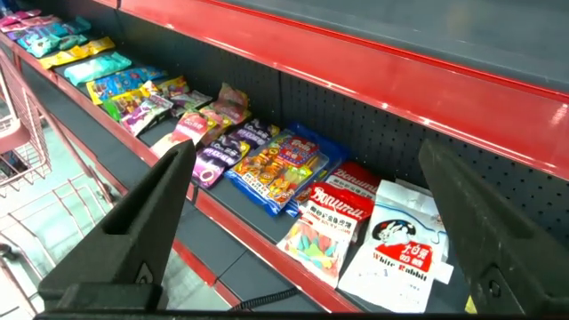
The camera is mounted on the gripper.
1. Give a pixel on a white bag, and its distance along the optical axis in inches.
400,244, 19.5 inches
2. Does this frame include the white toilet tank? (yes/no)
no
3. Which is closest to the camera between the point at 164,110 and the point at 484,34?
point at 484,34
